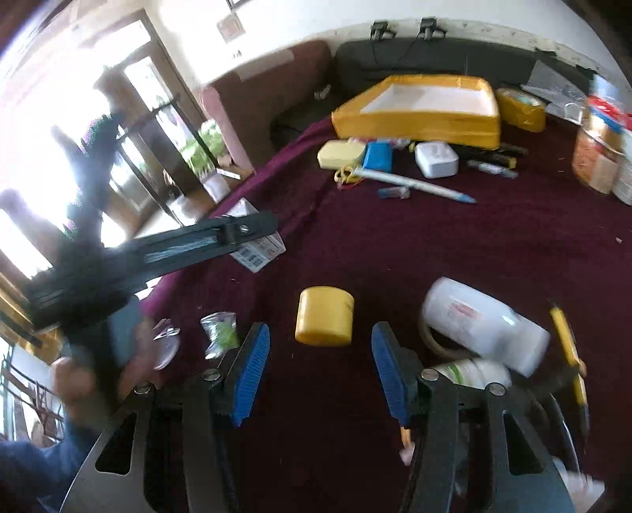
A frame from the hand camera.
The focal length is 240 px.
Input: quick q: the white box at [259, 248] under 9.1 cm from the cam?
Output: no
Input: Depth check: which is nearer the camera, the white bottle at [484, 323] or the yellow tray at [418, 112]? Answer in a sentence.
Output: Out of the white bottle at [484, 323] and the yellow tray at [418, 112], closest to the camera is the white bottle.
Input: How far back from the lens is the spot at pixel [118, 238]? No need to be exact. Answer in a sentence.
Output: The distance from the camera to the spot at pixel [118, 238] is 221 cm.
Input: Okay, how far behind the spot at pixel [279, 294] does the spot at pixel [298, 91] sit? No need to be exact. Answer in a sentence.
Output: The extra depth of the spot at pixel [298, 91] over the spot at pixel [279, 294] is 92 cm.
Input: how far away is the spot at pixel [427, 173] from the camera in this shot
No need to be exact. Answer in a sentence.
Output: The z-distance from the camera to the spot at pixel [427, 173] is 24 cm.
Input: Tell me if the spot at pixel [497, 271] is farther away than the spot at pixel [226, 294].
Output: no
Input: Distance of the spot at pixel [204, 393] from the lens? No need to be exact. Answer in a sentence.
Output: The distance from the camera to the spot at pixel [204, 393] is 7 cm.
